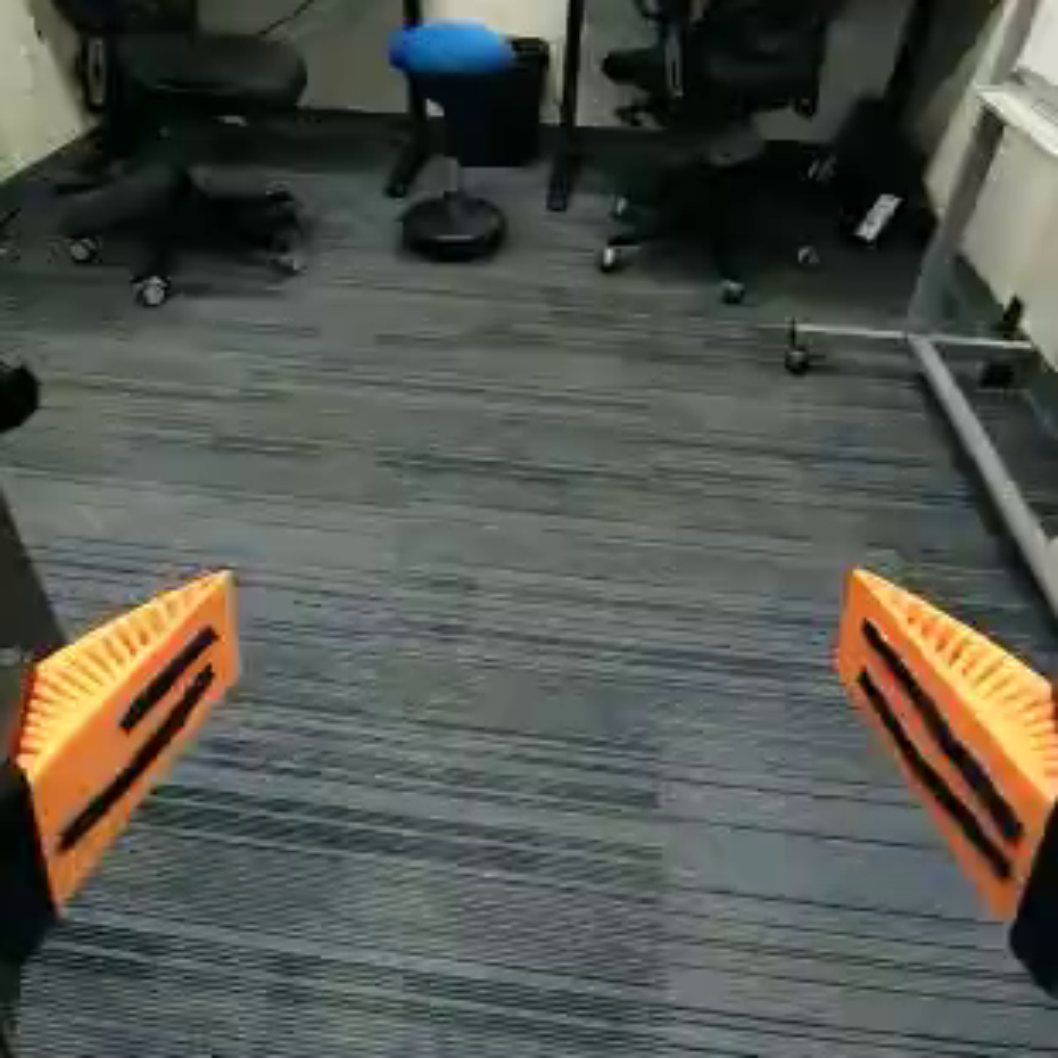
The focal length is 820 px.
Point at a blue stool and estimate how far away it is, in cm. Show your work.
Pixel: (459, 63)
Edges: (453, 22), (453, 261)
Apparent size = 261 - 22 = 239 px
Real size ≈ 63.1 cm
Depth = focal length · real size / apparent size = 820 · 63.1 / 239 = 216.5 cm
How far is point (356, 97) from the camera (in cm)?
318.2
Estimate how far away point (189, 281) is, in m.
2.23
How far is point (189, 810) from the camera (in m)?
1.08
